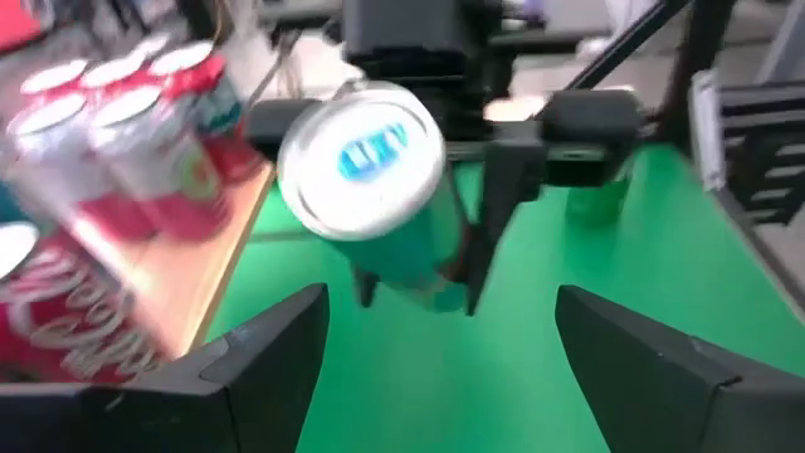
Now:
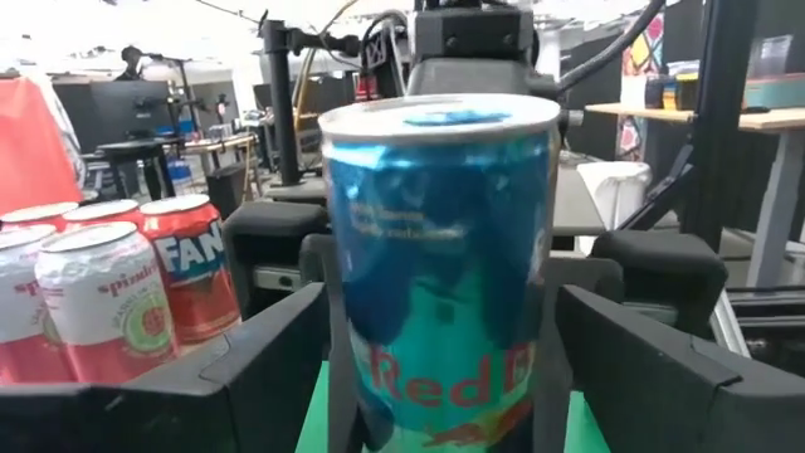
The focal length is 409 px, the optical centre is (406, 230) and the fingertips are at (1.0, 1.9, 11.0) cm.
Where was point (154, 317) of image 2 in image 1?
[199, 171]
